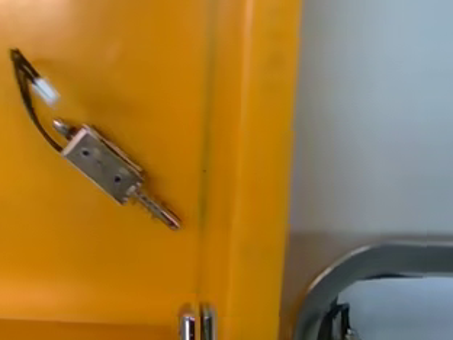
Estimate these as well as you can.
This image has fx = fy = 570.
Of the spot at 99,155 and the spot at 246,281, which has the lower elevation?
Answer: The spot at 99,155.
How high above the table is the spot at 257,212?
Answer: Roughly 2.6 in.
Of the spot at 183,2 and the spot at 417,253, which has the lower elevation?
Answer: The spot at 183,2.
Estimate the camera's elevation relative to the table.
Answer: Roughly 9.0 in.
